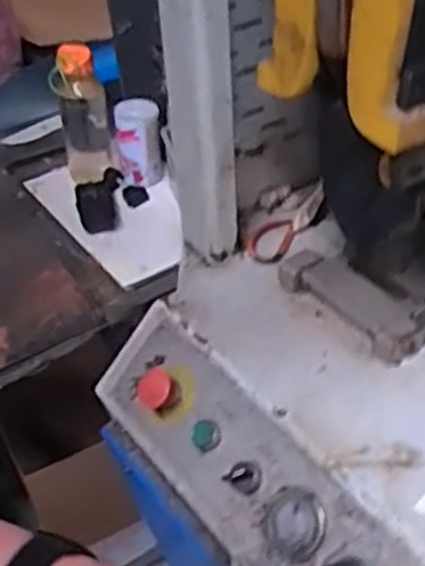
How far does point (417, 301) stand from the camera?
747mm

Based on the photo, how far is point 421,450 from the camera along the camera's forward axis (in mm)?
645

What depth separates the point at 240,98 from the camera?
825 mm

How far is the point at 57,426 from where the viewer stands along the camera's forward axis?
1.425 metres

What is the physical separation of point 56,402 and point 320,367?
2.558ft

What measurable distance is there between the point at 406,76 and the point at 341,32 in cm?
6.2

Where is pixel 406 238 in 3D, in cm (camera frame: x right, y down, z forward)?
(18.6, -4.2, 73.9)

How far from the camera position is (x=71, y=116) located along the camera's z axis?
110.1cm

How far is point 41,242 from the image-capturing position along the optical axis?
1089mm

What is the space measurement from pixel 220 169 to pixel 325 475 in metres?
0.323

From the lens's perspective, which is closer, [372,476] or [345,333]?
[372,476]

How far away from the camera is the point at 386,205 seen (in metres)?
0.646

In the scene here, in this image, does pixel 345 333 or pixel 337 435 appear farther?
pixel 345 333

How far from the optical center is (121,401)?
801mm

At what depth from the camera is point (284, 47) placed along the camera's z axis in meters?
0.627

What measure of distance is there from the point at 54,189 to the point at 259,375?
0.552 metres

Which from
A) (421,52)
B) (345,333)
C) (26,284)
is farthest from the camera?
(26,284)

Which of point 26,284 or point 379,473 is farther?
point 26,284

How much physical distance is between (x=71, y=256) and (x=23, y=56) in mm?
348

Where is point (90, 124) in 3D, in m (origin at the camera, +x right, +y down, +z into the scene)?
(-0.172, -0.223, 1.116)

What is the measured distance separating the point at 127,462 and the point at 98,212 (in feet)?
1.438

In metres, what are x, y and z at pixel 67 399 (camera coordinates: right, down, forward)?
(-0.260, 0.210, 1.396)

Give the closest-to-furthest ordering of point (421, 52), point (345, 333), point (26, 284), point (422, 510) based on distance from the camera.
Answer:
point (421, 52) < point (422, 510) < point (345, 333) < point (26, 284)
